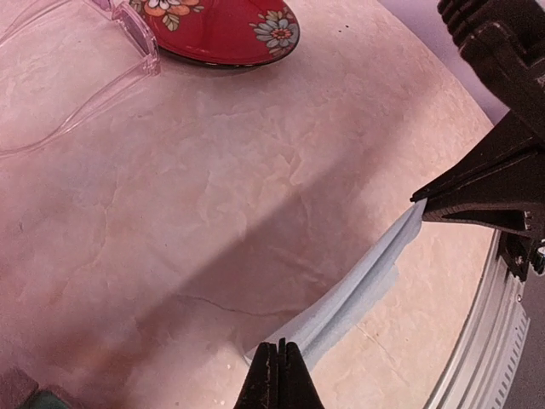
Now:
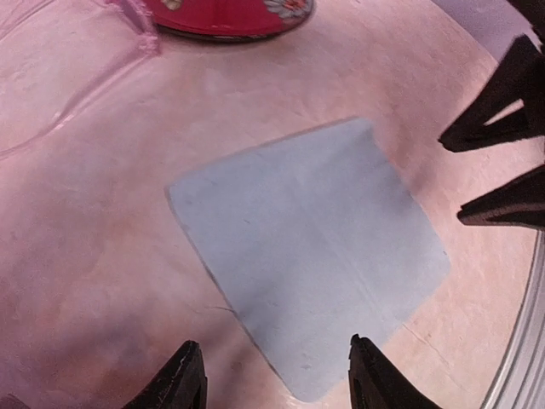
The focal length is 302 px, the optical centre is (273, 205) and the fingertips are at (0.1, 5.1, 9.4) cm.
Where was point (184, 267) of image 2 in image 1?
[173, 263]
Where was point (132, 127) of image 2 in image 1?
[131, 138]
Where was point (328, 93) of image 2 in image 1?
[303, 119]
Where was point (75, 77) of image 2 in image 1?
[80, 86]
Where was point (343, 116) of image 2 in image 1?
[314, 141]
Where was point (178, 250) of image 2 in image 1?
[168, 249]
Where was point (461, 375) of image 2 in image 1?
[407, 372]
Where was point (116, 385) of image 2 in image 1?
[113, 363]
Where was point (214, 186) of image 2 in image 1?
[200, 196]
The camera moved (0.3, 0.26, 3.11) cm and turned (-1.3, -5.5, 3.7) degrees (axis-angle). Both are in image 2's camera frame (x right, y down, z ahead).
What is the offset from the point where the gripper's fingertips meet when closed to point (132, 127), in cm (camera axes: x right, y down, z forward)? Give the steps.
Match in image 1: (131, 138)
Lens distortion: large, but it has little effect on this depth
Corrected for the turn = (131, 138) rotated by (1.3, 5.5, -3.7) degrees = (160, 142)
Disparity in x = 160 − 132 = 28 px
Pixels from centre = 160 − 273 = -113 px
Depth = (focal length × move right − pixels from centre × move ahead) ÷ disparity = (302 × 0.3 − (-113) × 3.11) ÷ 28 = (90.6 − (-351.43)) ÷ 28 = 442.03 ÷ 28 = 15.8 cm
Right of the camera ≈ -8.2 cm
Down from the camera ≈ -4.5 cm
Offset = (right, down, depth) − fingertips = (-8.2, -4.5, 15.8) − (0.1, 5.1, 9.4) = (-8.3, -9.6, 6.4) cm
Between the fingers? no
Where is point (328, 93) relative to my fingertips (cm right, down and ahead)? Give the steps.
Match in image 1: (303, 119)
Lens distortion: too large to triangulate
Depth ≈ 20.1 cm
Right of the camera ≈ 3.9 cm
Down from the camera ≈ -7.9 cm
Offset = (right, down, depth) − fingertips = (3.9, -7.9, 20.1) − (0.1, 5.1, 9.4) = (3.8, -13.0, 10.7) cm
Between the fingers? no
